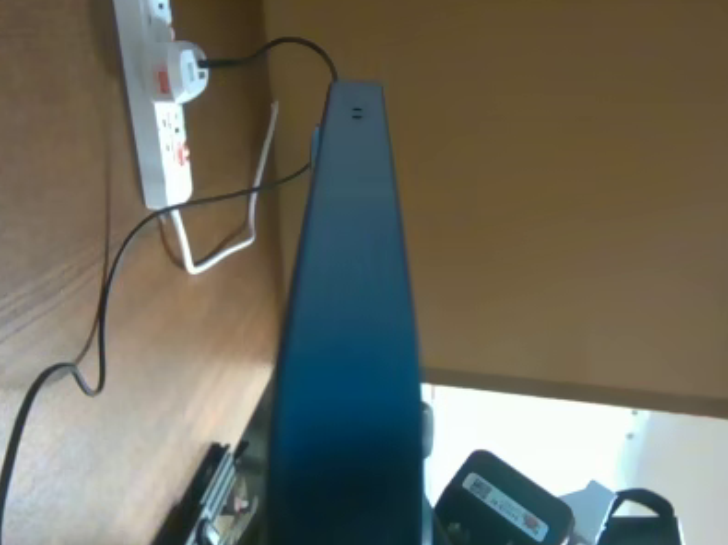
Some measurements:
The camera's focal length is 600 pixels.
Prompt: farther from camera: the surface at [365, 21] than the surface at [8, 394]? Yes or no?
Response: Yes.

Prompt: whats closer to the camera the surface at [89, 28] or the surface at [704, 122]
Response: Between the surface at [89, 28] and the surface at [704, 122], the lens is nearest to the surface at [89, 28].

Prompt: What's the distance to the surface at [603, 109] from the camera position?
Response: The z-distance from the camera to the surface at [603, 109] is 0.813 meters.

